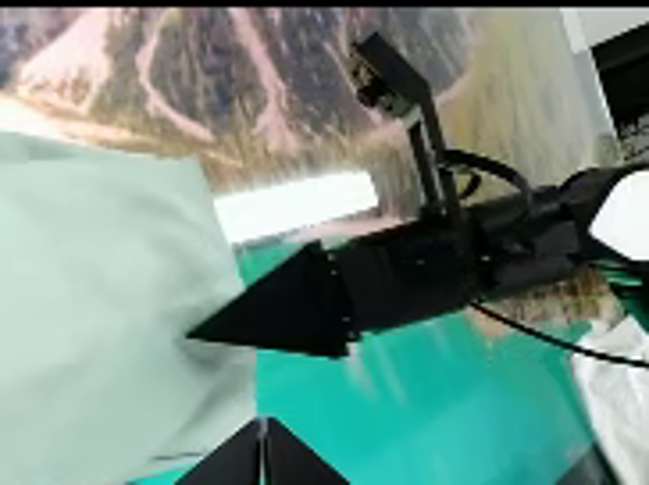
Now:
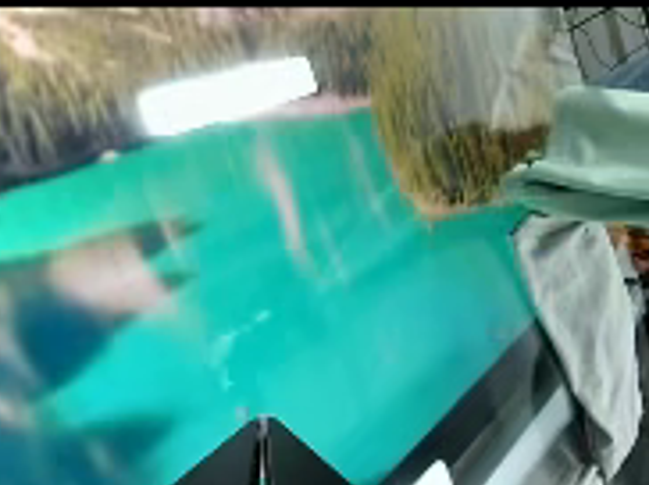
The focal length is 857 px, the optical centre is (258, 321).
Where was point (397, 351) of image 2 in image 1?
[453, 469]
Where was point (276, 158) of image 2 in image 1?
hidden
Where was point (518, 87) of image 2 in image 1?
hidden
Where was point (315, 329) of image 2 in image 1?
[371, 444]
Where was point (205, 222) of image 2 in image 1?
hidden
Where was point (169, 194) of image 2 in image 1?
hidden
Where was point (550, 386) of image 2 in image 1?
out of view
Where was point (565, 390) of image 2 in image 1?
out of view
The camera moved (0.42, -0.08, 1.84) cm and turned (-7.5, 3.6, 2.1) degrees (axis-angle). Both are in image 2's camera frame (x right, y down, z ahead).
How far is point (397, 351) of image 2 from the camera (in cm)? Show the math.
Same point in image 1: (453, 469)
Lens distortion: small
With the camera's turn undone = (453, 469) rotated by (7.5, -3.6, -2.1) degrees = (398, 348)
Shift in y = 348 - 351 = -3 px, too small to triangulate
Estimated depth ≈ 71.6 cm
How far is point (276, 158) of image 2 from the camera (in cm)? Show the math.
Same point in image 1: hidden, so can't triangulate
Estimated depth ≈ 63.5 cm
